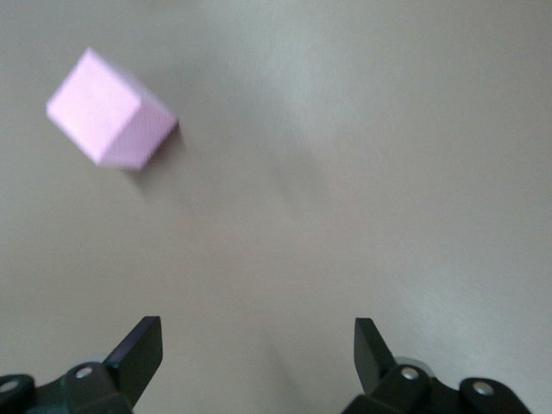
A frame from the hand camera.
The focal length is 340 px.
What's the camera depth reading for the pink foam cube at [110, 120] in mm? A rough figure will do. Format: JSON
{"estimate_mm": 256}

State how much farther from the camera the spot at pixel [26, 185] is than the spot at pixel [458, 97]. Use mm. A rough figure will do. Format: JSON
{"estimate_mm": 72}

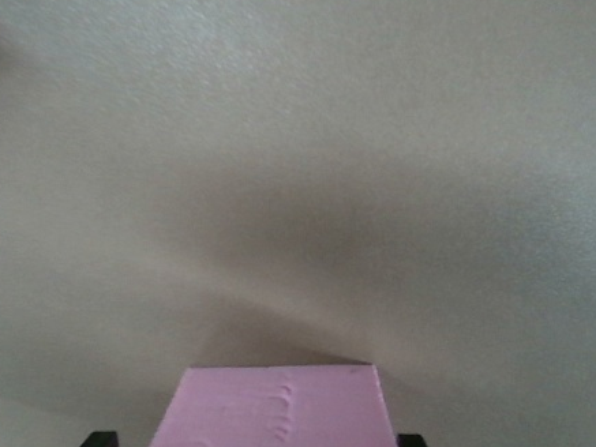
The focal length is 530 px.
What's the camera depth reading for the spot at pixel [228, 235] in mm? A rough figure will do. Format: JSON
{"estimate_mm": 168}

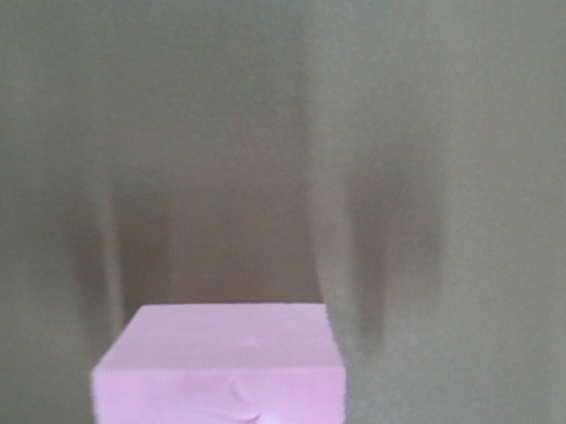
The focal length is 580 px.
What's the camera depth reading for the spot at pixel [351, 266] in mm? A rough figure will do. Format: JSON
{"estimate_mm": 193}

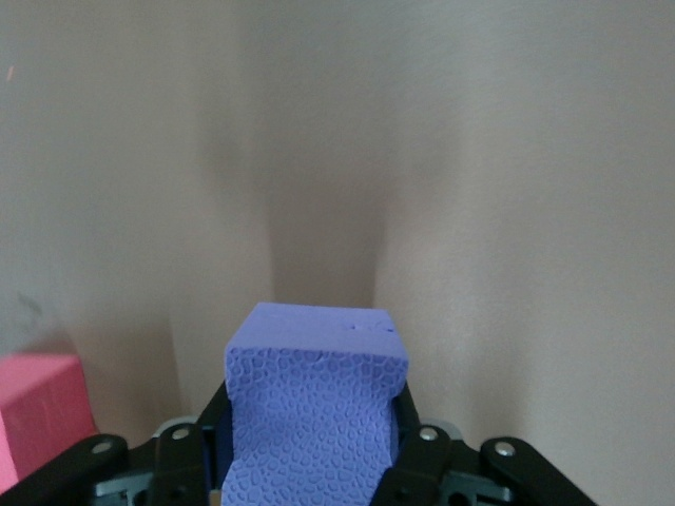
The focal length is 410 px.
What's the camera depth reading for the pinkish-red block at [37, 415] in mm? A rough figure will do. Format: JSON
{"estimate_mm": 258}

